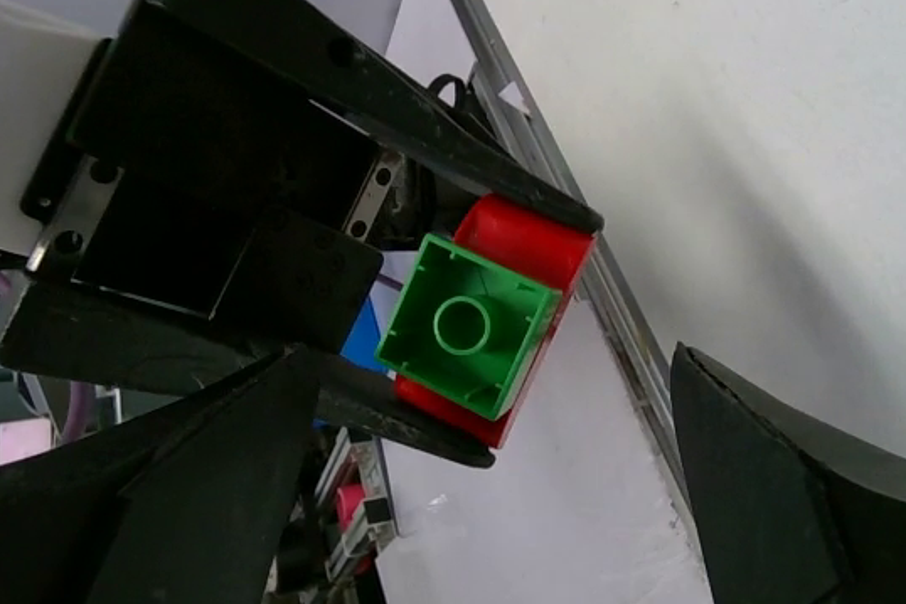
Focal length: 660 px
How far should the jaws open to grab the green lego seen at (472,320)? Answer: 3.3 centimetres
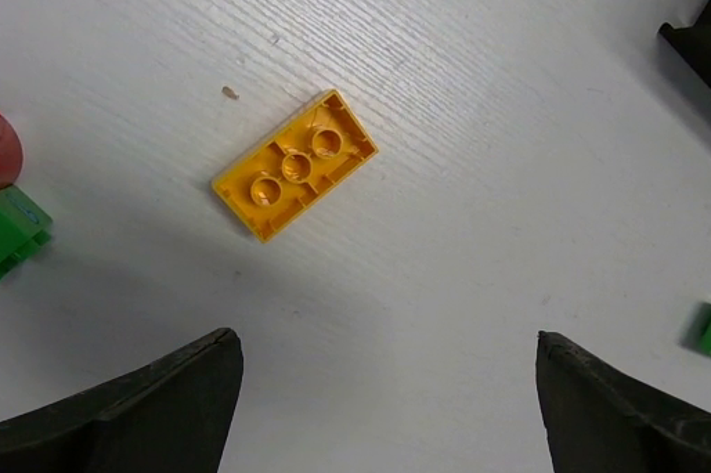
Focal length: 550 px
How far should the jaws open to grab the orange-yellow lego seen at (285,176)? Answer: 3.1 centimetres
